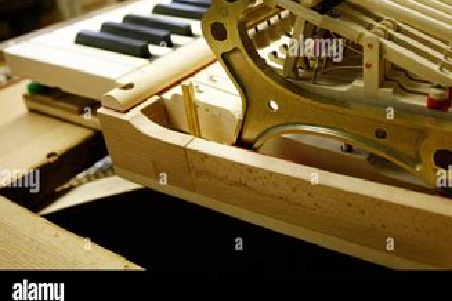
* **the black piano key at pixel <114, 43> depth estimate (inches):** 25
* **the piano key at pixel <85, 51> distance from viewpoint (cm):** 64
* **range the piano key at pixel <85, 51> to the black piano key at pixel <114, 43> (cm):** 3
